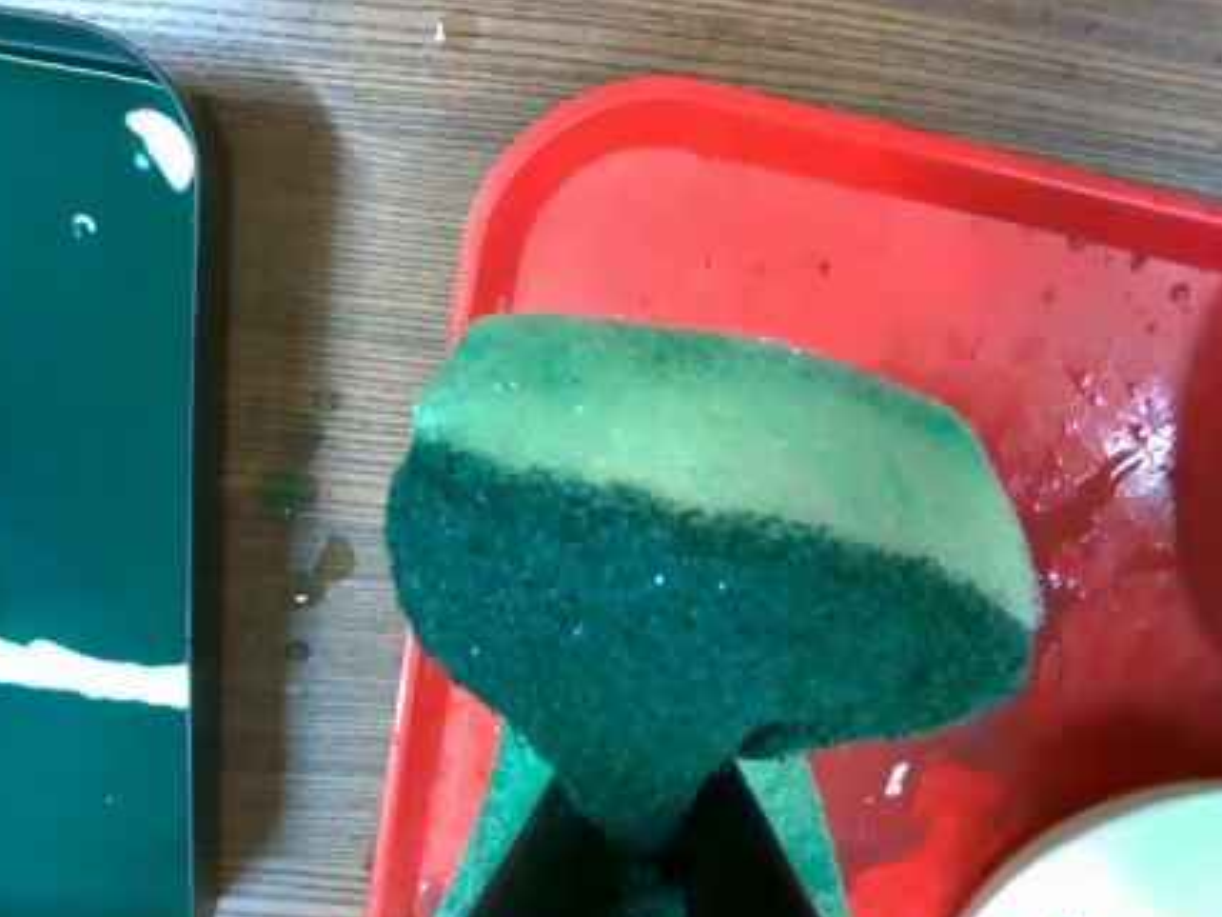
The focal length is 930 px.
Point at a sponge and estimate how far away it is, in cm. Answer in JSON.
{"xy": [712, 564], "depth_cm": 6.6}
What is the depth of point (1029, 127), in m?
0.236
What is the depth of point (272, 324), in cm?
23.6
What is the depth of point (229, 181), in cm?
22.5
